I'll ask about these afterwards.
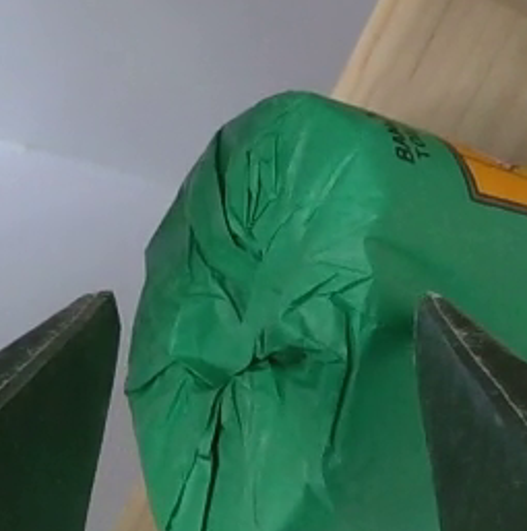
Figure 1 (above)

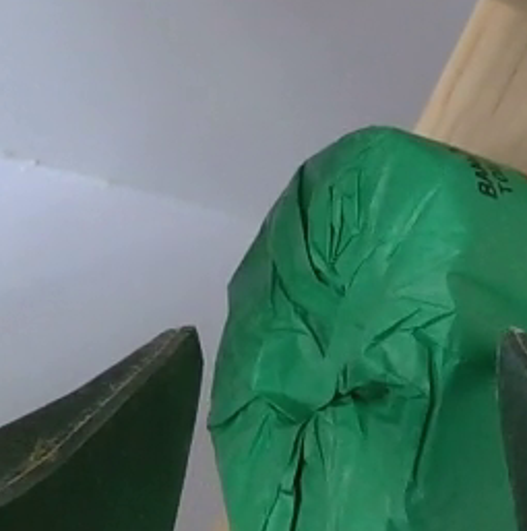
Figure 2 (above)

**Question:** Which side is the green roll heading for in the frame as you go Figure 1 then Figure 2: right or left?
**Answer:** right

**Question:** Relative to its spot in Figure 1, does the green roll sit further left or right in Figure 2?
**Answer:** right

